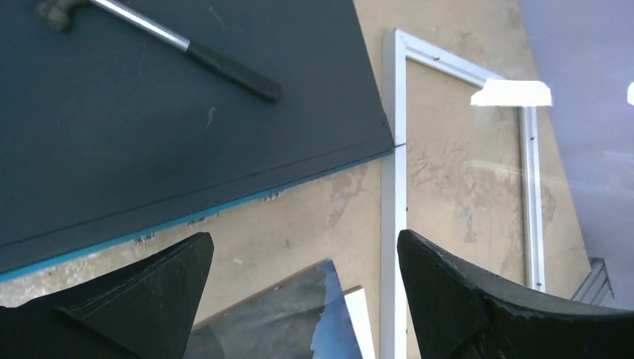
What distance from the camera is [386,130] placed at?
1.155ft

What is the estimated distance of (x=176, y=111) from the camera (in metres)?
0.241

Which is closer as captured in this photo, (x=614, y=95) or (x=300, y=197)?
(x=300, y=197)

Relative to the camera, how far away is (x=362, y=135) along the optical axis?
33.3cm

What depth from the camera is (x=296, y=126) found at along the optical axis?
294 millimetres

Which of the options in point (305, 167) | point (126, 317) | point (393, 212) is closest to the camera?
point (126, 317)

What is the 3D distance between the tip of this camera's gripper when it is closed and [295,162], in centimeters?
15.0

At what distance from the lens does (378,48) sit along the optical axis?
0.418 metres

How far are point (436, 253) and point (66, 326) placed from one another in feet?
0.330

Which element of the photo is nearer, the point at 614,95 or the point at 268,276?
the point at 268,276

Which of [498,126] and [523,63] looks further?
[523,63]

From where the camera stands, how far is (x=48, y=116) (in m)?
0.201

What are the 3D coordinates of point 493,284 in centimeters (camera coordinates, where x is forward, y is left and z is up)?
(8.3, -4.5, -2.7)

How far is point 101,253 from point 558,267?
2.418ft

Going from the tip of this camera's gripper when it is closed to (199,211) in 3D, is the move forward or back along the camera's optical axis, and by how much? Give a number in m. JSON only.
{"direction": "forward", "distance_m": 0.096}

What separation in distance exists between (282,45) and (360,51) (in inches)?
3.68

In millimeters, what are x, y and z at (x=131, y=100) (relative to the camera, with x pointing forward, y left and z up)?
(226, 135, 58)

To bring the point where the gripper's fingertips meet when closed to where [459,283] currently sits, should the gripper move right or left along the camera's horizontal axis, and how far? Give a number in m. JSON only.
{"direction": "right", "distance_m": 0.044}

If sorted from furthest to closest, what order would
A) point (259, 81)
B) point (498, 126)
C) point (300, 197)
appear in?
point (498, 126) > point (300, 197) > point (259, 81)

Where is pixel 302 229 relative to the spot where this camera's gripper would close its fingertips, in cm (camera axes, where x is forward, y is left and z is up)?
(18.9, 1.3, -2.4)

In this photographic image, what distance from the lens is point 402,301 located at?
14.81 inches

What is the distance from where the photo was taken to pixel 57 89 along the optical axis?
20.5 cm

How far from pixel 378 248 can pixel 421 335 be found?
10.83 inches

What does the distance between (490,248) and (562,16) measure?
1.547 ft

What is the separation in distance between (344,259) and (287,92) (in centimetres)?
19.0

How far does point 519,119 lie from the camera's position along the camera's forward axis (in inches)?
23.20

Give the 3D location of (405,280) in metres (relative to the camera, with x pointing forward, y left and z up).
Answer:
(0.136, -0.035, -0.042)
